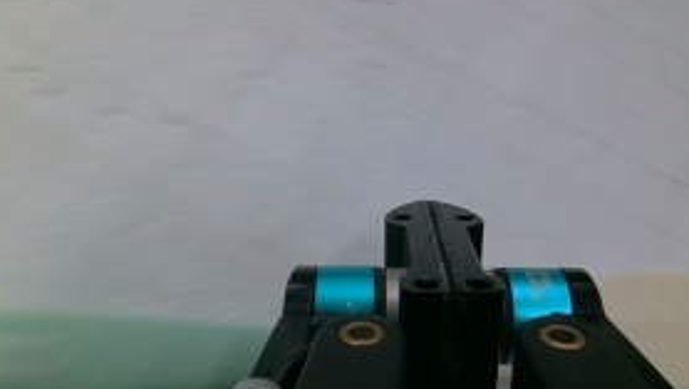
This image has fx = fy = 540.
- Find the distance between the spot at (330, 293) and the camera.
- 7.7 centimetres
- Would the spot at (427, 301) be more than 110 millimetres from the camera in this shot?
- no
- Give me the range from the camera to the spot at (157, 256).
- 11.8 centimetres
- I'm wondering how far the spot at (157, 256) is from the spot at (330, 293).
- 5.6 centimetres
